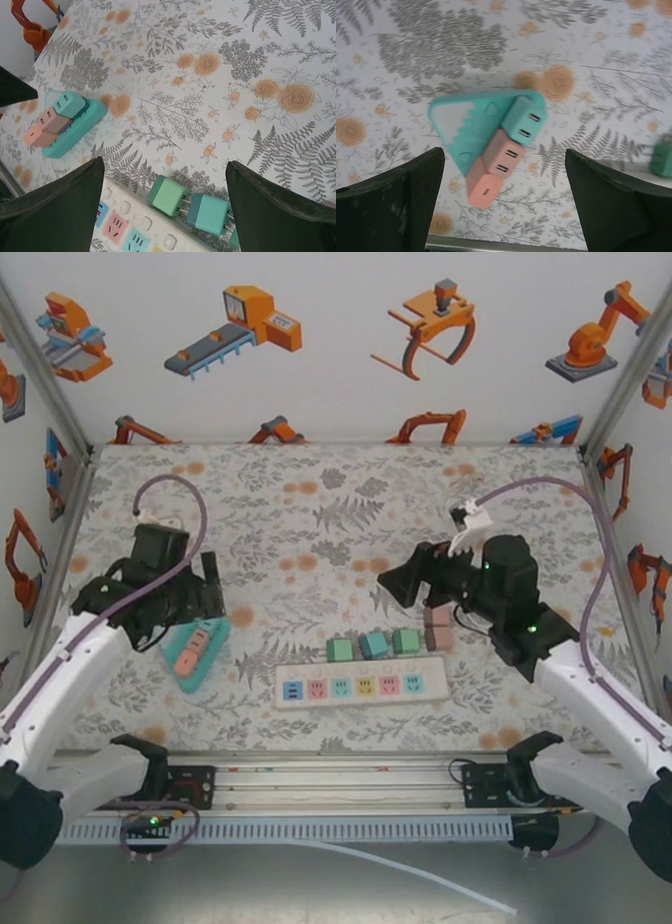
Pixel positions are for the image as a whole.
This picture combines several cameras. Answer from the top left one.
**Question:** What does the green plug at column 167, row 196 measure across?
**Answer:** 5.0 cm

